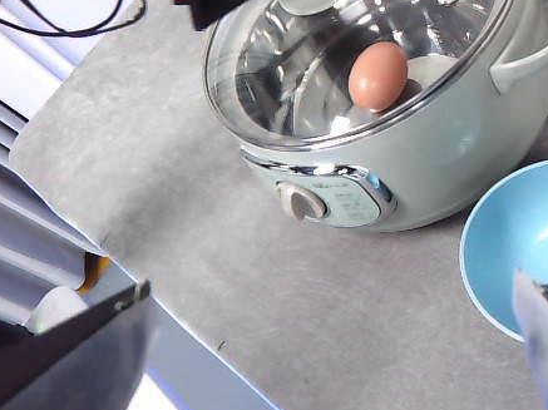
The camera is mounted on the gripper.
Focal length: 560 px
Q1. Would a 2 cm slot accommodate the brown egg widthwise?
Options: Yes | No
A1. No

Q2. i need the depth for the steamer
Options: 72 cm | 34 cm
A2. 34 cm

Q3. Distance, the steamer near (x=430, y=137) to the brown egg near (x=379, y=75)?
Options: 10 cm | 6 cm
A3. 10 cm

